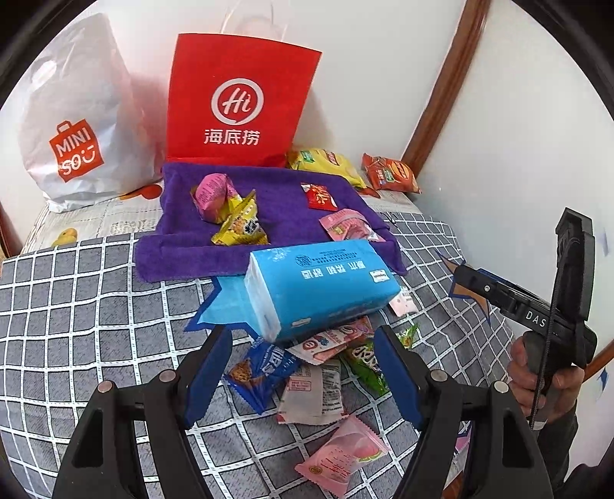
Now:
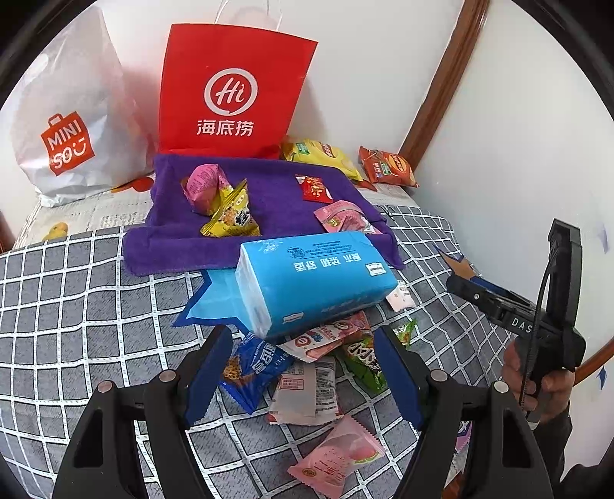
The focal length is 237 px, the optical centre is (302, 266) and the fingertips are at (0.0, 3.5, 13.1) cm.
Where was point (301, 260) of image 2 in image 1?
[308, 268]
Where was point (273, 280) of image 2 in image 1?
[282, 287]
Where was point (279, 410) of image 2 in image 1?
[287, 410]
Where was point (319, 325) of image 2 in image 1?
[325, 330]
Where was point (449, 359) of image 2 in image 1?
[450, 361]
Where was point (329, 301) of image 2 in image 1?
[335, 306]
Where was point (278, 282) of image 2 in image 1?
[286, 289]
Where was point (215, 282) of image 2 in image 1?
[225, 289]
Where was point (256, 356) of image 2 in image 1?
[266, 359]
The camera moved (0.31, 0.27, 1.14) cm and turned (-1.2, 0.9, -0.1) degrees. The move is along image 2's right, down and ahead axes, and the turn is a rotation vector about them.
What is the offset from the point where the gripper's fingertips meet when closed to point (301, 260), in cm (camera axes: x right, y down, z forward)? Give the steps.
Match in image 1: (308, 268)
Lens distortion: small
Corrected for the turn = (308, 268) rotated by (1.2, -0.9, 0.1) degrees = (304, 263)
Parallax in x = 304 - 301 = 3 px, too small to triangulate
Estimated depth ≈ 22.2 cm
Right of the camera = (x - centre x) · depth / focal length = (301 - 302) · 22.2 / 237 = -0.1 cm
Down from the camera = (y - centre y) · depth / focal length = (260 - 266) · 22.2 / 237 = -0.6 cm
Offset = (right, down, depth) - fingertips = (-0.1, -0.6, 22.2) - (0.0, 3.5, 13.1) = (-0.1, -4.1, 9.1) cm
Between the fingers? no
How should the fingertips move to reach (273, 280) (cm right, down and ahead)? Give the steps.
Match in image 1: (282, 287)
Lens distortion: small
Corrected for the turn = (282, 287) rotated by (1.2, -0.9, 0.1) degrees = (278, 282)
Parallax in x = 278 - 273 = 5 px, too small to triangulate
Estimated depth ≈ 20.0 cm
Right of the camera = (x - centre x) · depth / focal length = (273 - 302) · 20.0 / 237 = -2.4 cm
Down from the camera = (y - centre y) · depth / focal length = (280 - 266) · 20.0 / 237 = 1.2 cm
Offset = (right, down, depth) - fingertips = (-2.4, 1.2, 20.0) - (0.0, 3.5, 13.1) = (-2.4, -2.3, 6.9) cm
Between the fingers? no
